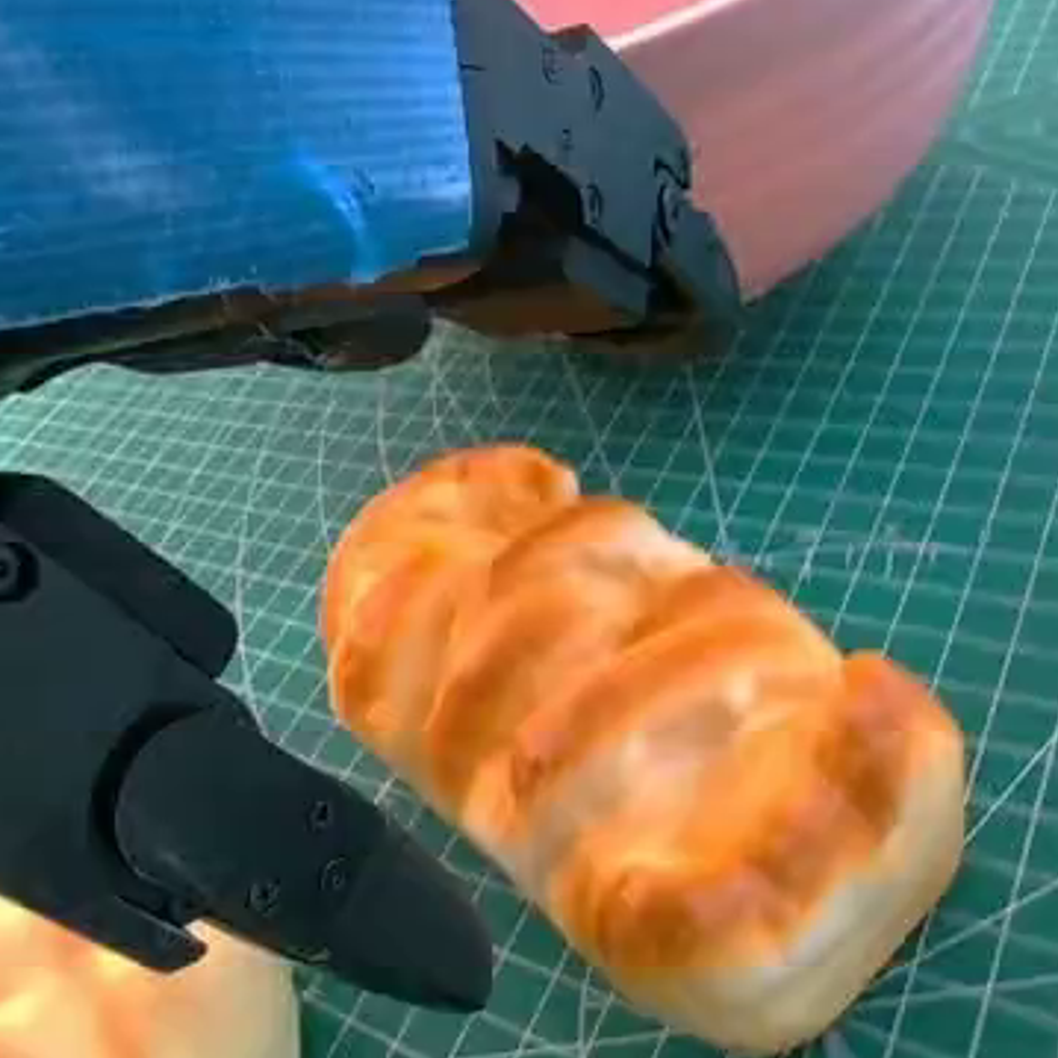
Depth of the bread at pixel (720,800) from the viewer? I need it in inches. around 5.6 inches
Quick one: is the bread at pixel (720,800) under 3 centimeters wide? no
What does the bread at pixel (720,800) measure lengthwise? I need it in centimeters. around 10.5 centimeters
